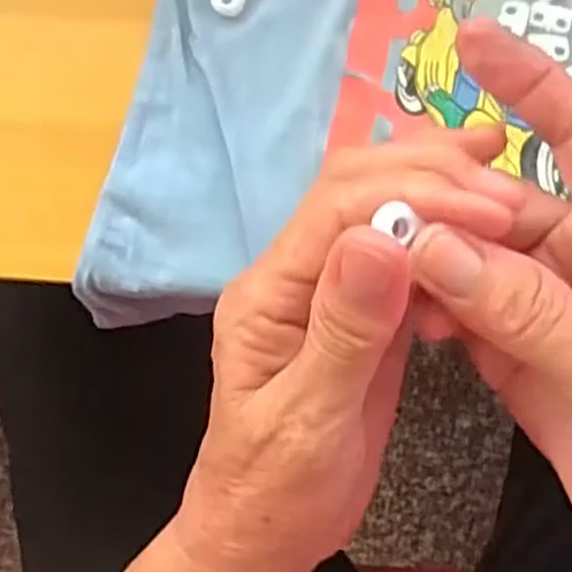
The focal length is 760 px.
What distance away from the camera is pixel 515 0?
1.058 ft

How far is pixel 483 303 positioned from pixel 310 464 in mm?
63

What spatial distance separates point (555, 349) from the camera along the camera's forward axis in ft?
0.59

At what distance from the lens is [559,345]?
0.18 m

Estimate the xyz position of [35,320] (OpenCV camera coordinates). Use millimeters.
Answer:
(-135, 18, 422)

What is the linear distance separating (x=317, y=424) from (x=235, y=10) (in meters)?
0.21

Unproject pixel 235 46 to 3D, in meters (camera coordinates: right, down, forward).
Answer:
(-0.022, -0.106, 0.332)

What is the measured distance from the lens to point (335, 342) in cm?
19.4

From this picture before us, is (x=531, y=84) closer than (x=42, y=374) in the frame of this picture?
Yes

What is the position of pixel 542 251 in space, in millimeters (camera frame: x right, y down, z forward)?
(76, -10, 219)

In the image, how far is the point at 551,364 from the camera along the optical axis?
0.598 ft

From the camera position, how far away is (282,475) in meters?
0.20

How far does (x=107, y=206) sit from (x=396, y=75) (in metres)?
0.14

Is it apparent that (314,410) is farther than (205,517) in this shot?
No

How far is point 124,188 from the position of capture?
325 millimetres

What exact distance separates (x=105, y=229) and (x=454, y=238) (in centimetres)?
17.9

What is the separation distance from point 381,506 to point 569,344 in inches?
26.64

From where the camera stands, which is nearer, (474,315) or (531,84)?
(474,315)

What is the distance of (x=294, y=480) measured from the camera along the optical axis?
0.20 meters

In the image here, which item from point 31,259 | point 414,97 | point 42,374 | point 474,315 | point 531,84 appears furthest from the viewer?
point 42,374

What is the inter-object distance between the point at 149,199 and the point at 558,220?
0.18m

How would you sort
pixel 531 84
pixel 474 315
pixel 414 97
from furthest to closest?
pixel 414 97 → pixel 531 84 → pixel 474 315

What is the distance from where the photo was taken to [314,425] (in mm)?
199
